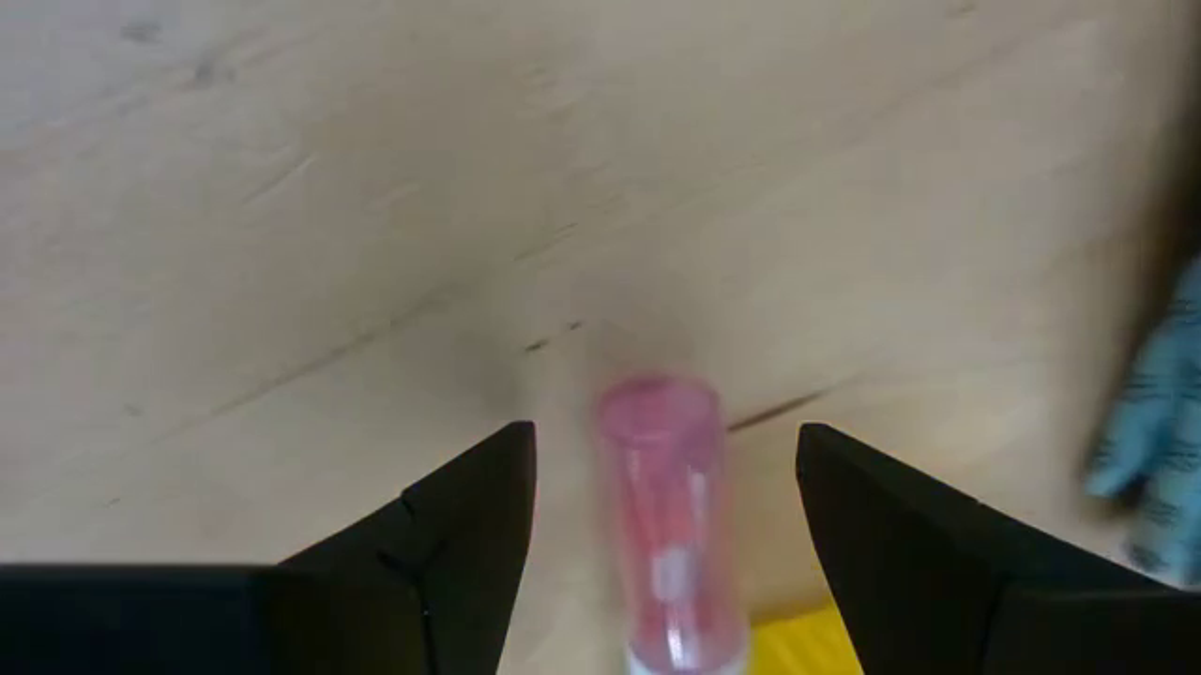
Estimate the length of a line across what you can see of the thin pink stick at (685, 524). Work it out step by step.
Real size ≈ 2.6 cm
Edges: (619, 532), (723, 521)
Size in the image = √((723 - 619)² + (532 - 521)²) = 105 px
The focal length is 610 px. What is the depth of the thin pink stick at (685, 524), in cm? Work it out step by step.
Depth = focal length × real size / size in the image = 610 × 2.6 / 105 = 15.1 cm
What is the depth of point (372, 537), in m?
0.07
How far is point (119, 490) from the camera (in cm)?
10.7
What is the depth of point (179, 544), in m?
0.12
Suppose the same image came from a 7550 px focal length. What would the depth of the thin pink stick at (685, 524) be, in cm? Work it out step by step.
Depth = focal length × real size / size in the image = 7550 × 2.6 / 105 = 187.0 cm
